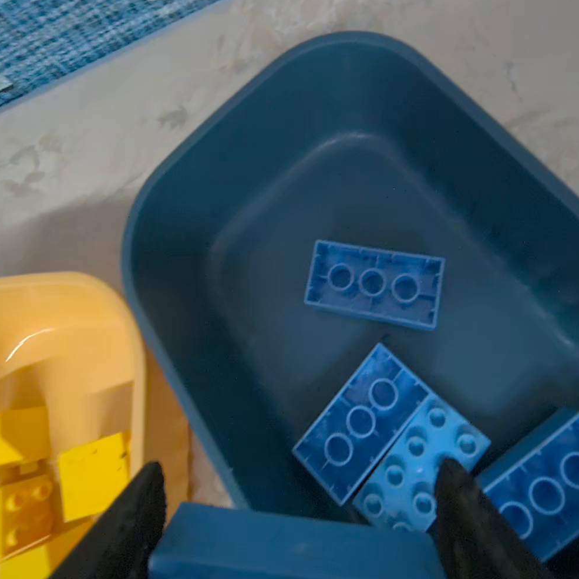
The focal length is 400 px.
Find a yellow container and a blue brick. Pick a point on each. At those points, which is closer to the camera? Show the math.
Yellow container: pixel (27, 341), depth ≈ 26.0 cm
Blue brick: pixel (364, 282), depth ≈ 20.1 cm
Depths: 20.1 < 26.0
Answer: blue brick
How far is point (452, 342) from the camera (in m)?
0.20
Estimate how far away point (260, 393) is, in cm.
21.3
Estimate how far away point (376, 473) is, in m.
0.19
